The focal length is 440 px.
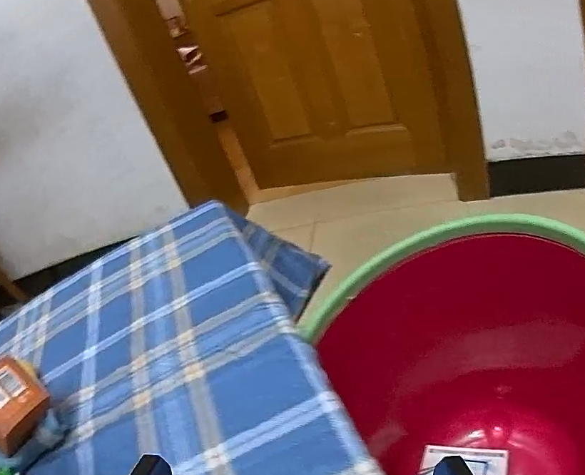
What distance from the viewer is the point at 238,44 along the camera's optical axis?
1.512 metres

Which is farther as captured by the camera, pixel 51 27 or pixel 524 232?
pixel 51 27

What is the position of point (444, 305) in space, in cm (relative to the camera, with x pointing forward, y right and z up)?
(34.4, 12.4, -5.2)

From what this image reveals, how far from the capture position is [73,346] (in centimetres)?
33.7

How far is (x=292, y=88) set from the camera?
1555 millimetres

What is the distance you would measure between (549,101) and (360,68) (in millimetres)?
618

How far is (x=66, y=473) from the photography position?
219 millimetres

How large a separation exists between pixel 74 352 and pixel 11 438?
11.6 centimetres

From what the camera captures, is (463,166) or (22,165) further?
(22,165)

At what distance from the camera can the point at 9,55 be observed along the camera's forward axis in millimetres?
1226

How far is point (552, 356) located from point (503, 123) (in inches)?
41.35

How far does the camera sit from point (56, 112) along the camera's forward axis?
1.352 metres

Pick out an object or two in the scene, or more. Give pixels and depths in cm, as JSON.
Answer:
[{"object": "carton", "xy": [6, 403], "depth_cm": 21.9}, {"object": "white box", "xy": [491, 464], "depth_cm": 36.0}]

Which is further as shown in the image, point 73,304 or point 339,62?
point 339,62

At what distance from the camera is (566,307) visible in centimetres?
28.4

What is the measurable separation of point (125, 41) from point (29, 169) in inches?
26.14

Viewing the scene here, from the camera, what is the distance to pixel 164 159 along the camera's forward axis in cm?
142.5

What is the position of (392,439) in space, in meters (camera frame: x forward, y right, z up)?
(0.390, 0.098, -0.194)
